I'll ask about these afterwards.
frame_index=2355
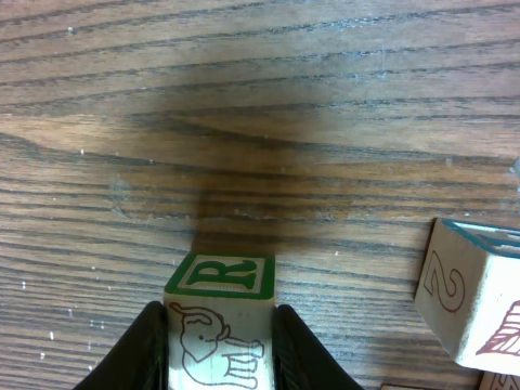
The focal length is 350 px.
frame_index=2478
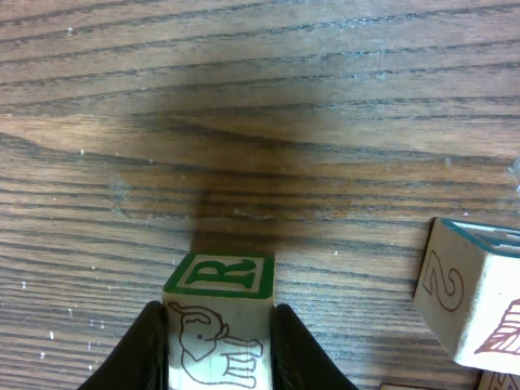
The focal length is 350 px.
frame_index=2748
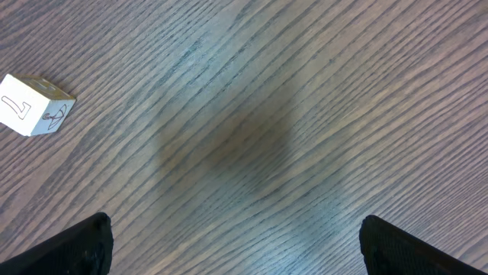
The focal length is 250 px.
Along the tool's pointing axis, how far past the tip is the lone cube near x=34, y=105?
approx. 0.080m
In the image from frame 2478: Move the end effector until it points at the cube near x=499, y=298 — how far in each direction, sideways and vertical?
right 0.064m; up 0.015m
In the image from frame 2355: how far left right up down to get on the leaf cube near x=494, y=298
right 0.062m; up 0.015m
